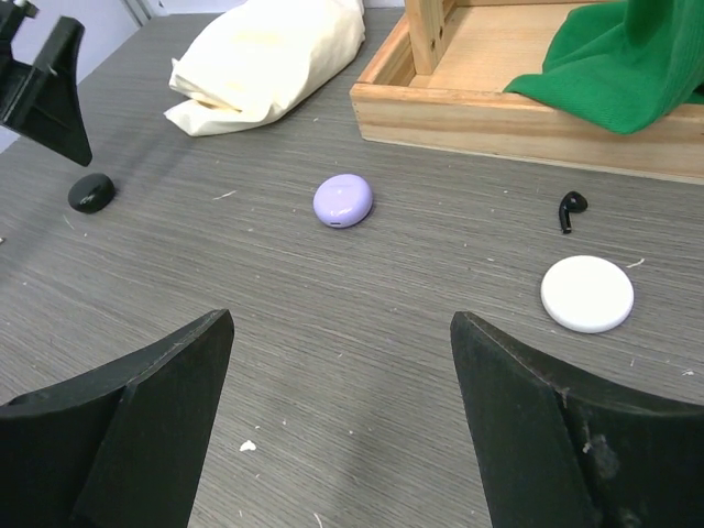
To grasp the lilac charging case at (343,200), the gripper must open about 5 centimetres.
As for the small black cap at (91,193) and the lilac charging case at (343,200), the farther away is the small black cap.
The small black cap at (91,193) measures 5 centimetres across.
